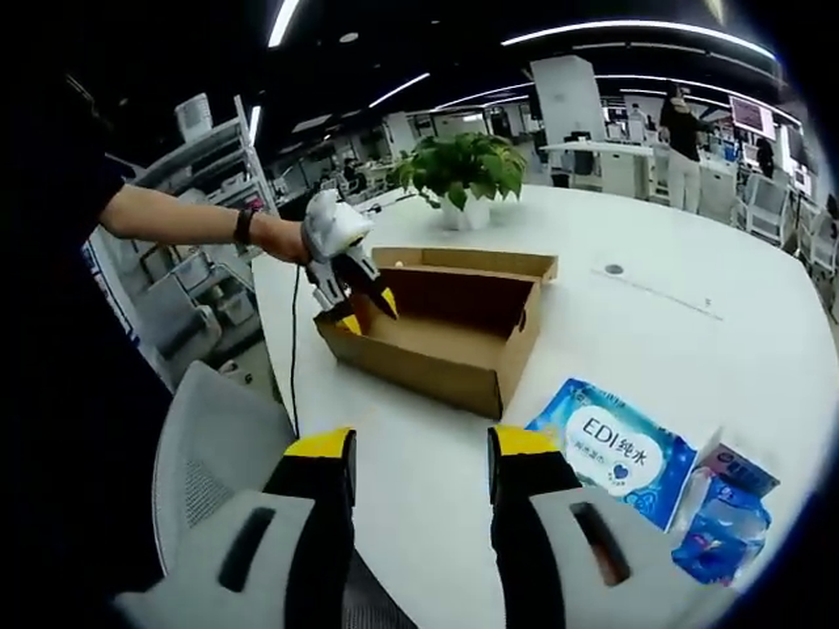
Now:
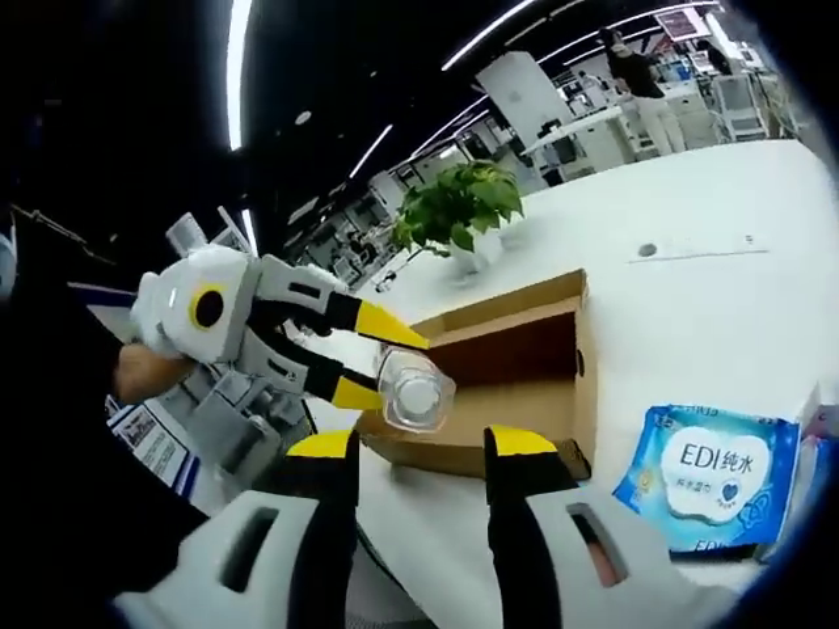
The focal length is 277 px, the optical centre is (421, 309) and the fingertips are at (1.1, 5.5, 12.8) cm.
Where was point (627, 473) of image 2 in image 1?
[536, 418]
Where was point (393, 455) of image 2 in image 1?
[341, 352]
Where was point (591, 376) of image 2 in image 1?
[529, 337]
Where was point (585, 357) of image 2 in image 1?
[528, 317]
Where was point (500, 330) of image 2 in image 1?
[465, 274]
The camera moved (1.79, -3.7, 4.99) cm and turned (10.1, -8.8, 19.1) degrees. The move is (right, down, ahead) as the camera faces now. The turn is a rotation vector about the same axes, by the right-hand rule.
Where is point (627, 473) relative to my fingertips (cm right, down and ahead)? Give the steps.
Same point in image 1: (536, 418)
Lens distortion: too large to triangulate
Depth by eye ≈ 13.8 cm
Right of the camera ≈ 15.7 cm
Down from the camera ≈ 12.6 cm
From the fingertips = (right, down, depth) − fingertips = (15.7, 12.6, 13.8) − (1.1, 5.5, 12.8) = (14.6, 7.1, 1.0) cm
Between the fingers? no
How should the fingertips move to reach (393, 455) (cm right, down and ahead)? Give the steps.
Same point in image 1: (341, 352)
Lens distortion: too large to triangulate
Depth by eye ≈ 34.1 cm
Right of the camera ≈ -3.8 cm
Down from the camera ≈ 20.1 cm
From the fingertips = (right, down, depth) − fingertips = (-3.8, 20.1, 34.1) − (1.1, 5.5, 12.8) = (-4.9, 14.6, 21.3) cm
Between the fingers? no
